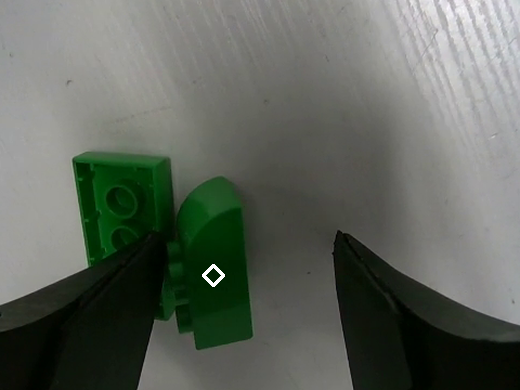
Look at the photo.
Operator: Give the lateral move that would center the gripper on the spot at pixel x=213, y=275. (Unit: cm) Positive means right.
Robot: -1.0
